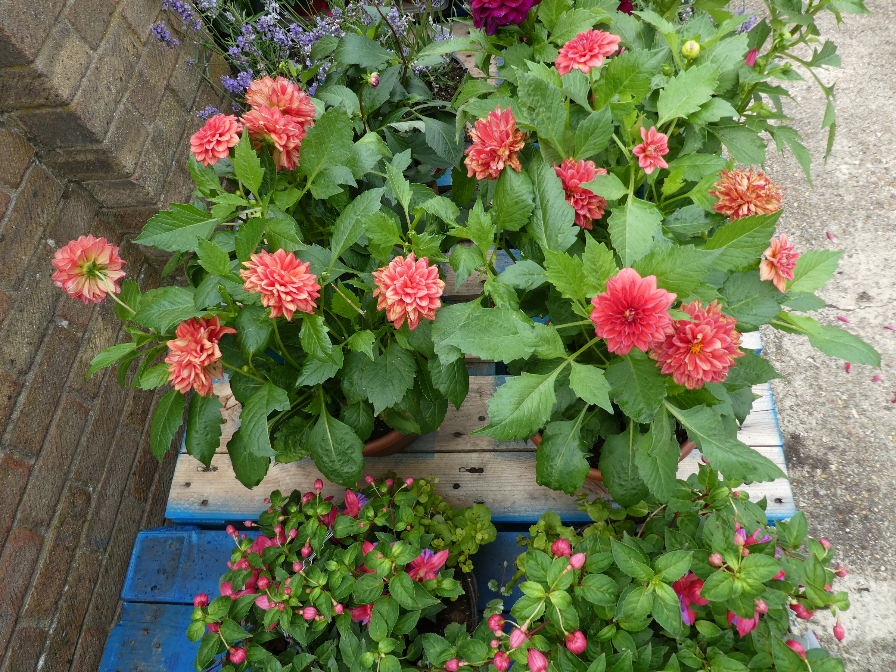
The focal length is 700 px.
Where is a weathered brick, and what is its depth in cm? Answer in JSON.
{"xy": [53, 465], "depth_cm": 94.8}
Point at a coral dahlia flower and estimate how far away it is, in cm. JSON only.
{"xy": [699, 347], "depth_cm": 60.0}
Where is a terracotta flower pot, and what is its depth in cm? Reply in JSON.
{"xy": [597, 471], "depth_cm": 87.0}
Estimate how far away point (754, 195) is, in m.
0.70
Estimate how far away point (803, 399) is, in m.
1.32
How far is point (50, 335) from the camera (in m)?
0.95
